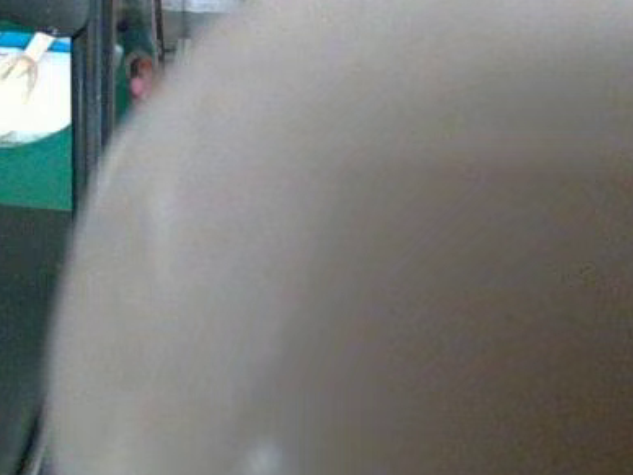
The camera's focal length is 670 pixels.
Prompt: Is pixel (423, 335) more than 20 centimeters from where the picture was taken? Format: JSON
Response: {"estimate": false}

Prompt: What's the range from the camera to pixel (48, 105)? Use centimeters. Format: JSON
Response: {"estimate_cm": 82.7}

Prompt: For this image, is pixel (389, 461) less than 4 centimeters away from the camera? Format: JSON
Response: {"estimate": false}

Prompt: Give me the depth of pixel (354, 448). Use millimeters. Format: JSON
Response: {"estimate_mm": 112}

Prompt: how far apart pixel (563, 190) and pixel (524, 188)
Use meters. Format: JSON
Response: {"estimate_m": 0.006}

